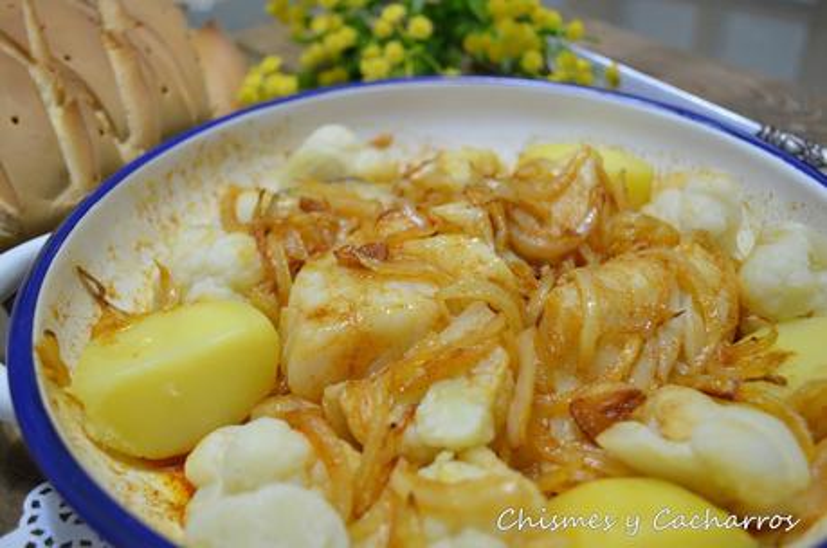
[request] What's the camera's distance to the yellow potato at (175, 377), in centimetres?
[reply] 39.7
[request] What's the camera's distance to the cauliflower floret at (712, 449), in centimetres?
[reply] 36.1
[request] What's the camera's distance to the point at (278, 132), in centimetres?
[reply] 54.3
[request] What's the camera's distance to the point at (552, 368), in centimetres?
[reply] 40.9
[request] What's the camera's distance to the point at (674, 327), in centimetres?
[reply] 41.7
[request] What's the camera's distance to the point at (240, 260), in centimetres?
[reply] 45.4
